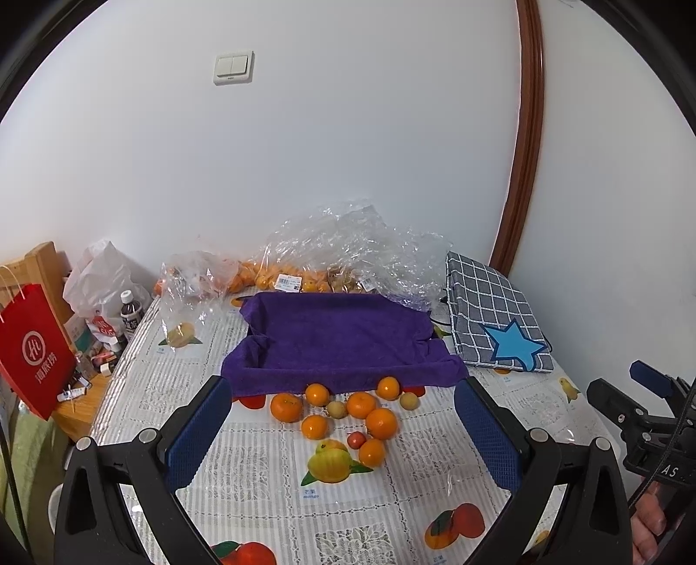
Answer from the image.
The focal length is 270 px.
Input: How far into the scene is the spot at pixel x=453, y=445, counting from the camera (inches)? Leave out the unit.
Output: 12.2
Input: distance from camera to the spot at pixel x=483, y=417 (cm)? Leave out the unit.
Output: 8.2
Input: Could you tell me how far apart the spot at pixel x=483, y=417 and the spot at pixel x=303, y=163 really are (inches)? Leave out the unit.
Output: 24.3
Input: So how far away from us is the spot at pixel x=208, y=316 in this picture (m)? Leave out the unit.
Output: 0.485
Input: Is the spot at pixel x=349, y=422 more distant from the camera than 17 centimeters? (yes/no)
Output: yes
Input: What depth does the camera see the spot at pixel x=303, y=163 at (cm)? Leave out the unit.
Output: 55.8
